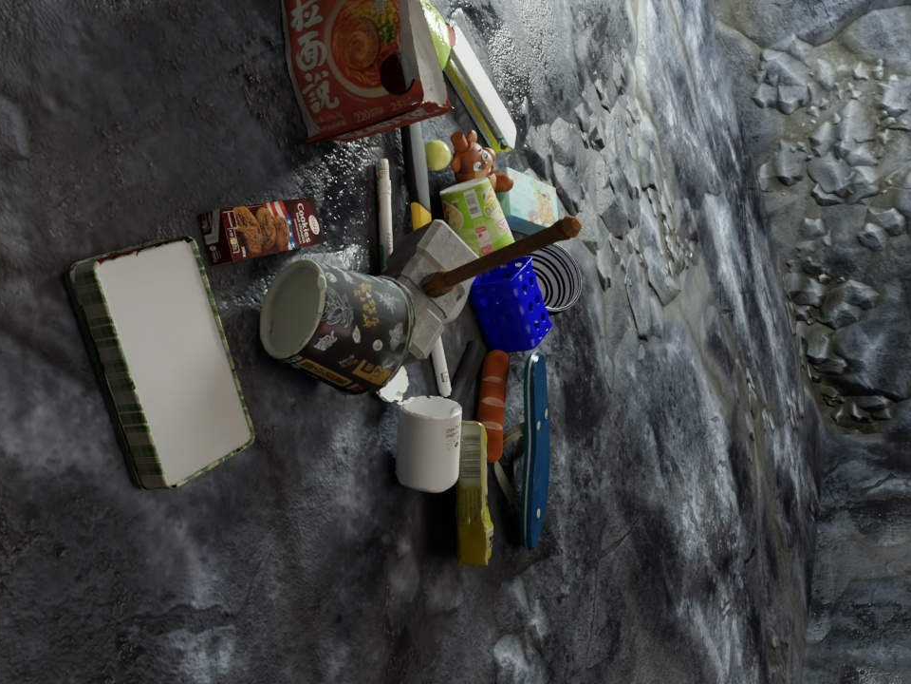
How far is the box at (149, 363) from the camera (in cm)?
76.0
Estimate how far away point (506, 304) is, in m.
1.225
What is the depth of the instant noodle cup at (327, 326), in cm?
89.9
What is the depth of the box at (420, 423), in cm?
105.0
